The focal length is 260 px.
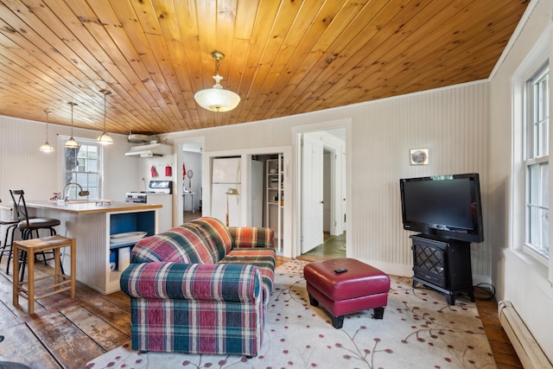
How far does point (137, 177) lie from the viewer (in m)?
6.67

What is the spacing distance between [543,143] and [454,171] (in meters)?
1.20

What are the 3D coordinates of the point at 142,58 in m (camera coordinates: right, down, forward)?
(-1.27, -1.19, 2.47)

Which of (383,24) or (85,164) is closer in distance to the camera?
(383,24)

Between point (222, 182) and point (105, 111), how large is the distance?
2322 mm

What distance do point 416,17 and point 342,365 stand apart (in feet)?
8.23

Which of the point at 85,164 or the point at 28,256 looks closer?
the point at 28,256

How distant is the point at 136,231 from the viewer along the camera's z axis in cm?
353

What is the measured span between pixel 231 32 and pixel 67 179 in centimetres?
546

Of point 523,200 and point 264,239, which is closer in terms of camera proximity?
point 523,200

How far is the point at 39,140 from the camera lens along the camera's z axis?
16.7ft

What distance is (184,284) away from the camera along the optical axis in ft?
5.82

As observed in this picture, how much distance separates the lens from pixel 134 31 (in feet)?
6.68

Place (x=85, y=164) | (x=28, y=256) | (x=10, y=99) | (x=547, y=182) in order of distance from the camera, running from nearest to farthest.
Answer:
1. (x=547, y=182)
2. (x=28, y=256)
3. (x=10, y=99)
4. (x=85, y=164)

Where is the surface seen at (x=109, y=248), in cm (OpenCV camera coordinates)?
(-188, 72, 295)

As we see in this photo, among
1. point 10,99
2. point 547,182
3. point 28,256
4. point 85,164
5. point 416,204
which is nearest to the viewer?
point 547,182

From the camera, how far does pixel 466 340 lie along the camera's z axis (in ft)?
6.96

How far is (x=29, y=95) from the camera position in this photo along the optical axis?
3580mm

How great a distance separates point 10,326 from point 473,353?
3813 mm

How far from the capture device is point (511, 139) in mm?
2301

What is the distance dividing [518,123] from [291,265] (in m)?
3.19

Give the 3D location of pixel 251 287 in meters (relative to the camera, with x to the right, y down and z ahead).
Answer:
(-0.17, 0.69, 1.75)

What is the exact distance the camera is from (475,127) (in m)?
3.12
